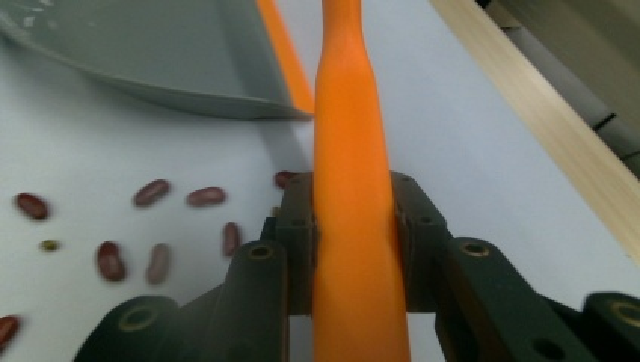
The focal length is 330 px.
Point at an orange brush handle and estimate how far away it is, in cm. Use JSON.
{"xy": [358, 294], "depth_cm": 7.4}
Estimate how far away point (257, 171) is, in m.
0.163
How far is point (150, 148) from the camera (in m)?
0.157
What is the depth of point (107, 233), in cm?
13.2
